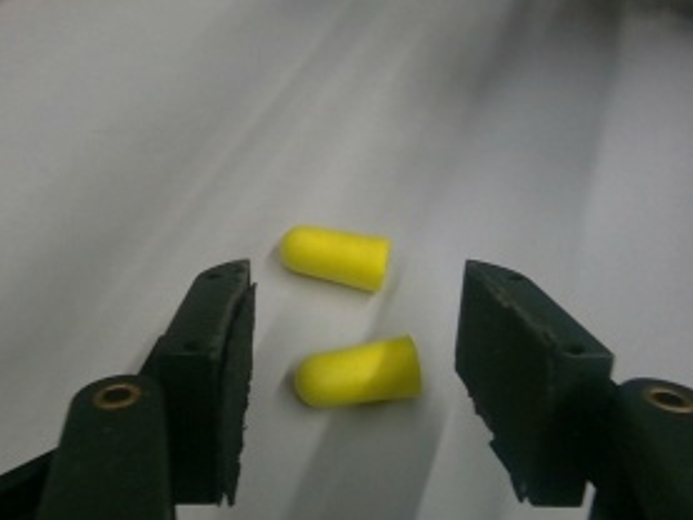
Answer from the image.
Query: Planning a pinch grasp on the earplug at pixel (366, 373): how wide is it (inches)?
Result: Approx. 0.4 in.
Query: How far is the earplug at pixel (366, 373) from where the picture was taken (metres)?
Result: Approx. 0.106 m.
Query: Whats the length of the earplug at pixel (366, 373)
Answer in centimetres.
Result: Approx. 2.5 cm.
